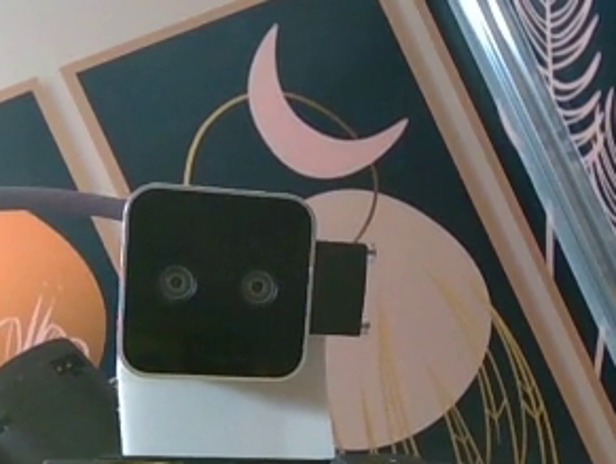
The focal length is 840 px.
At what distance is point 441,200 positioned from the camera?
0.848m

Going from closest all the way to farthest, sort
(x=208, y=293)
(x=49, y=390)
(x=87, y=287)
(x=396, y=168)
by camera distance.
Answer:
(x=208, y=293), (x=49, y=390), (x=87, y=287), (x=396, y=168)

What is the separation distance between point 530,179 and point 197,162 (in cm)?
33.8

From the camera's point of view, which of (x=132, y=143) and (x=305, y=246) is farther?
(x=132, y=143)

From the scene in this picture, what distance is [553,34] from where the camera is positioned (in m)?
0.812

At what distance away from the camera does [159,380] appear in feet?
0.623

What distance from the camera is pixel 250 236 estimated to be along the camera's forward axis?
192 mm

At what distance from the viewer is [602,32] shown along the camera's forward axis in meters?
0.748

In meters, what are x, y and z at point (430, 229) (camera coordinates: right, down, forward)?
(0.122, -0.001, 0.841)

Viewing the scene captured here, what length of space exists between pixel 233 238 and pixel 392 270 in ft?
2.120

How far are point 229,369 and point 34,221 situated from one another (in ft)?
2.042

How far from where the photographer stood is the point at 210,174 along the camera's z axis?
808 mm

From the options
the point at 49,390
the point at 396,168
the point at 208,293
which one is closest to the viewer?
the point at 208,293

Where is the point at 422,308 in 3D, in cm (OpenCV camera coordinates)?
(11.3, 7.6, 82.7)

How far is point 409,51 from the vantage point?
0.866 metres

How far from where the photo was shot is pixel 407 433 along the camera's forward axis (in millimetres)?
803

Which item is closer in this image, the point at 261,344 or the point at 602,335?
the point at 261,344

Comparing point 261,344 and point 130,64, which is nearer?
point 261,344

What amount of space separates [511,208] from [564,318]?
4.92 inches

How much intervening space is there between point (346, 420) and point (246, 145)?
0.925ft

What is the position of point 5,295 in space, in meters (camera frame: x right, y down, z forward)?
(-0.274, 0.058, 0.753)

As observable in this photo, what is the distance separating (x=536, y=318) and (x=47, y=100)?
52.0 centimetres

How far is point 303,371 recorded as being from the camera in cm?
19.6
